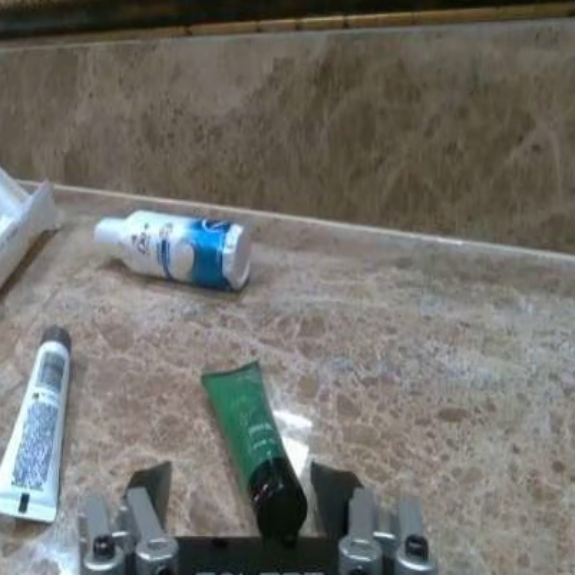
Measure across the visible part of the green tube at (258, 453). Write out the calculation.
Actual span ≈ 2.6 cm
Opposite edges: (234, 462), (283, 445)
Apparent span = √((283 - 234)² + (462 - 445)²) = 52 px
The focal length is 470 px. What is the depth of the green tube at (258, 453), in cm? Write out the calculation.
Distance from the camera = focal length · actual span / apparent span = 470 · 2.6 / 52 = 23.5 cm
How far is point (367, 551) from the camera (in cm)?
13.2
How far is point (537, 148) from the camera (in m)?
0.328
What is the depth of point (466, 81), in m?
0.334
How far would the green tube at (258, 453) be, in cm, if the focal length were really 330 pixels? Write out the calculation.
Distance from the camera = focal length · actual span / apparent span = 330 · 2.6 / 52 = 16.5 cm
